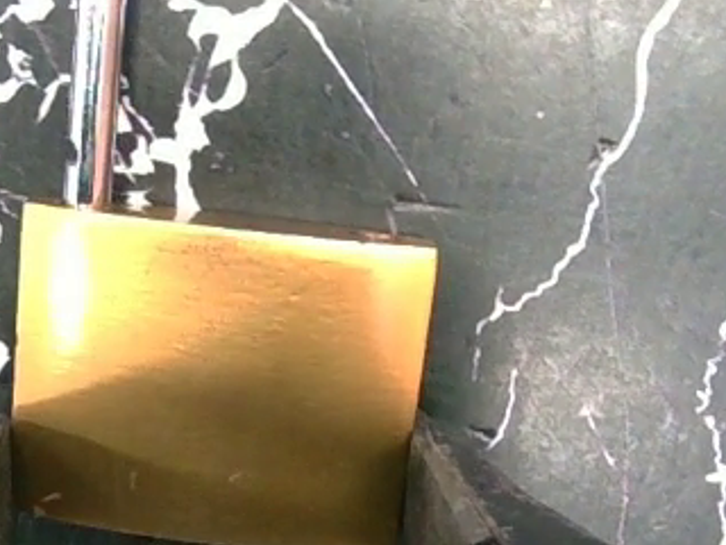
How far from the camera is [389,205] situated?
145 mm

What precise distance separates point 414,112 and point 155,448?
6.0 cm

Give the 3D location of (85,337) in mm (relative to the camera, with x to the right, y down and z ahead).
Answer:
(-39, 9, 134)

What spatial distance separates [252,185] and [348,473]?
44 millimetres

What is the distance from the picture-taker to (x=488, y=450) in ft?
0.50

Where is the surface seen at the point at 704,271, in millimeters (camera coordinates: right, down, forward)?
(49, 0, 148)

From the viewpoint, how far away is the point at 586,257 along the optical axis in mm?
148

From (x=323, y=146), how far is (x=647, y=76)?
46 millimetres

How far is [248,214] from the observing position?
14.5cm

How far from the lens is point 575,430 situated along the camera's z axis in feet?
0.50

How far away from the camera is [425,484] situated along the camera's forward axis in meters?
0.12

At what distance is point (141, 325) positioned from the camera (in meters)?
0.13

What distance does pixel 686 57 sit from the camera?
0.14 meters

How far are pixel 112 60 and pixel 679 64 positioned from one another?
0.08 m

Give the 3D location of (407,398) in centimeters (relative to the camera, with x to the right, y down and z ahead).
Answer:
(0.6, 1.8, 13.8)

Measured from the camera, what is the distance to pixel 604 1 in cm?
14.0

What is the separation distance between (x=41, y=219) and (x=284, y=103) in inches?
1.49
